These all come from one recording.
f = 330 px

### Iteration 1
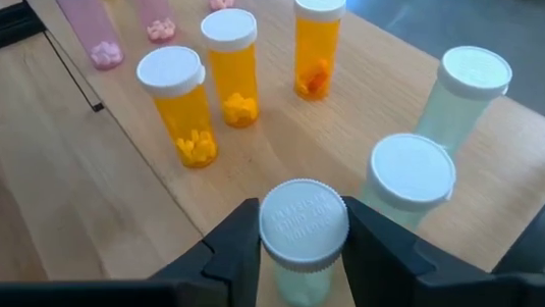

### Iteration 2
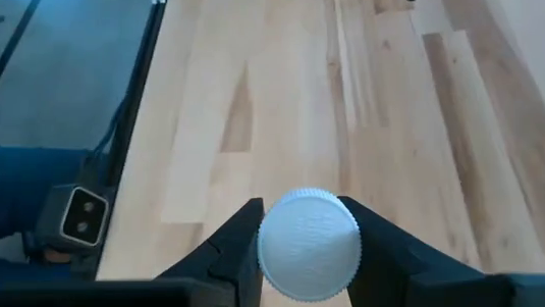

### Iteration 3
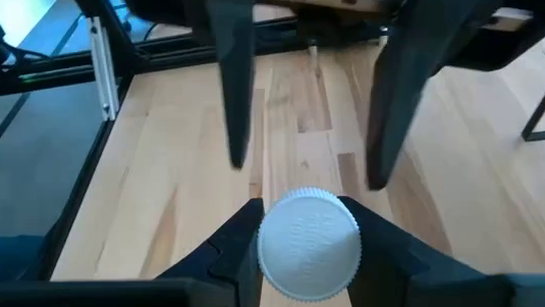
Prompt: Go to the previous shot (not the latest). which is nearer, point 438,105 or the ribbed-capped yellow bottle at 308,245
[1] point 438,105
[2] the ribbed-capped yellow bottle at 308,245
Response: 2

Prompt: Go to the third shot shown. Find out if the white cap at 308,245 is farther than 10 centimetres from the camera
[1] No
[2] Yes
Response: 1


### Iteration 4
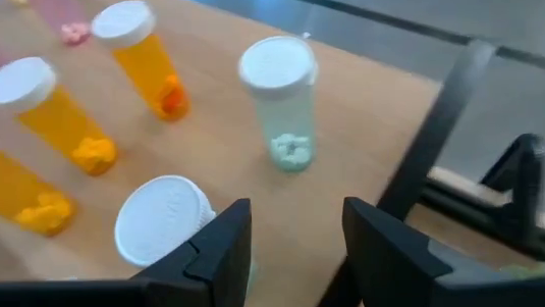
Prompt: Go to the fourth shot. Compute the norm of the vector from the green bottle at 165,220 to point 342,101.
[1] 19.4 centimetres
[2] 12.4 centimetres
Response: 2

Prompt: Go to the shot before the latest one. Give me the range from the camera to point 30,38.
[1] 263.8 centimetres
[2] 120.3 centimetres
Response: 1

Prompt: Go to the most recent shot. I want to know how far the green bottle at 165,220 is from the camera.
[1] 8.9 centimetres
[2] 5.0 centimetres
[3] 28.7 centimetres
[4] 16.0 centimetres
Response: 1

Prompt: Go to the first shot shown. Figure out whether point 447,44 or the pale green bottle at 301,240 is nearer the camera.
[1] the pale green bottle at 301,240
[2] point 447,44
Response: 1

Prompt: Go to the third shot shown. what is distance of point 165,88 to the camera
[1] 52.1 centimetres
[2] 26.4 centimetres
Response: 1

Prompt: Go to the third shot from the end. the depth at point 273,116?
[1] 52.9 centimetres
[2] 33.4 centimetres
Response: 2

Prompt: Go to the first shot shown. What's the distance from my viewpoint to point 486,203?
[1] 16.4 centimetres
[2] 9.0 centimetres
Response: 1

